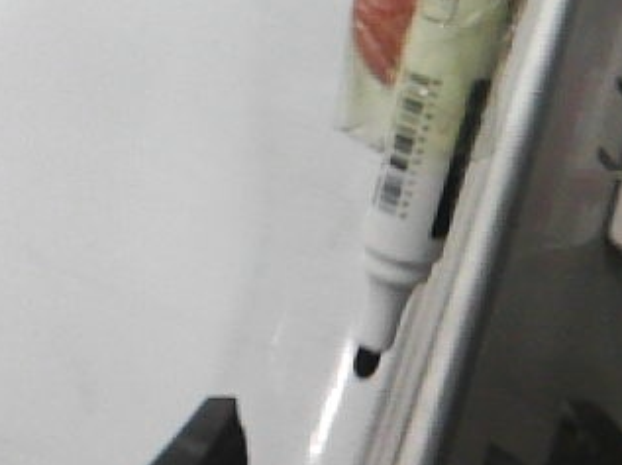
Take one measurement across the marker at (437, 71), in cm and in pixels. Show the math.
True size ≈ 1.4 cm
Edge pixels: (401, 62), (487, 84)
Apparent size = √((487 − 401)² + (84 − 62)²) = 89 px
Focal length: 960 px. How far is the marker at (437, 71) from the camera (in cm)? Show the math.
Depth = focal length × true size / apparent size = 960 × 1.4 / 89 = 15.1 cm
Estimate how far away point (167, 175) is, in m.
0.28
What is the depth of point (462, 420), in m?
0.27
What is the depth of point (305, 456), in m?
0.26
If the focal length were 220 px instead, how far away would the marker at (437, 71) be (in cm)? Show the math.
Depth = focal length × true size / apparent size = 220 × 1.4 / 89 = 3.5 cm
